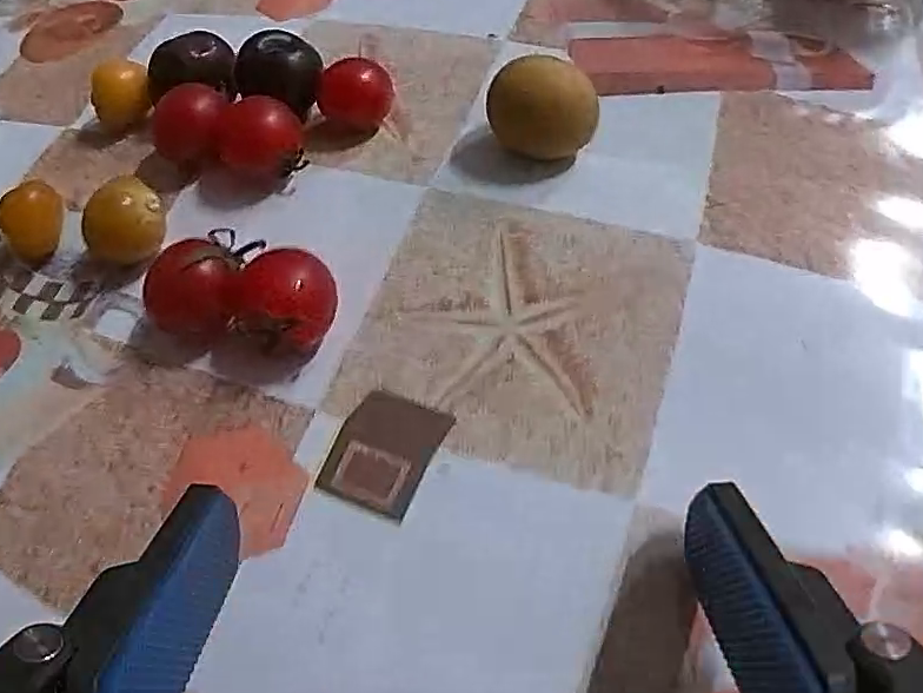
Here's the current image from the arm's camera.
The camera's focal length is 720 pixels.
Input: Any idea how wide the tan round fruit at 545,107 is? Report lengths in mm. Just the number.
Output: 27
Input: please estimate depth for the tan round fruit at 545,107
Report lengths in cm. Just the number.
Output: 16.4
